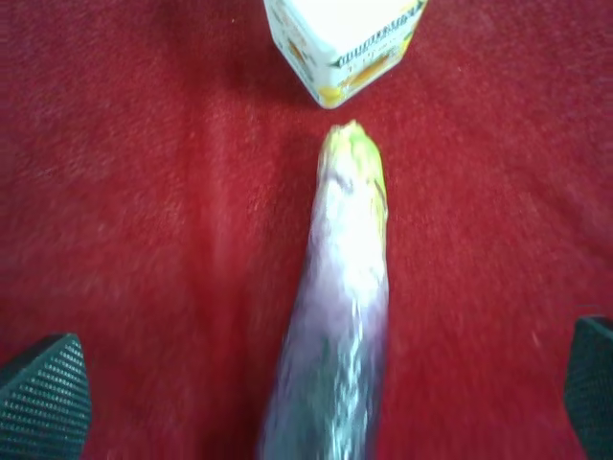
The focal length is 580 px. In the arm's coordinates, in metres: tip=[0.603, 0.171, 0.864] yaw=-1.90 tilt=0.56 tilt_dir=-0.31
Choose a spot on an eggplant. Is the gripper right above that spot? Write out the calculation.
Eggplant: at (339, 315)
Going straight down, the gripper lands at: (324, 347)
Error right in the image ≈ 0.006 m
Error up in the image ≈ 0.010 m
Image right, in the arm's axes = (cos(yaw), sin(yaw)) = (cos(-1.90), sin(-1.90)) = (-0.323, -0.946)
Image up, in the arm's axes = (-sin(yaw), cos(yaw)) = (0.946, -0.323)
Move = error right · image right + error up · image up = 0.006 · (-0.323, -0.946) + 0.010 · (0.946, -0.323) = (0.008, -0.009) m
Goal = tip + move = (0.603, 0.171) + (0.008, -0.009) = (0.611, 0.162) m
Distance to move = √(0.008² + (-0.009)²) = 0.012 m
Lined up (within 0.02 m)? 0.012 < 0.02, so yes
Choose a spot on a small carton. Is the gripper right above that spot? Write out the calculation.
Small carton: at (345, 43)
Going straight down, the gripper lands at: (324, 347)
Error right in the image ≈ 0.009 m
Error up in the image ≈ 0.088 m
Image right, in the arm's axes = (cos(yaw), sin(yaw)) = (cos(-1.90), sin(-1.90)) = (-0.323, -0.946)
Image up, in the arm's axes = (-sin(yaw), cos(yaw)) = (0.946, -0.323)
Move = error right · image right + error up · image up = 0.009 · (-0.323, -0.946) + 0.088 · (0.946, -0.323) = (0.080, -0.037) m
Goal = tip + move = (0.603, 0.171) + (0.080, -0.037) = (0.683, 0.134) m
Distance to move = √(0.080² + (-0.037)²) = 0.088 m
Lined up (within 0.02 m)? 0.088 ≥ 0.02, so no
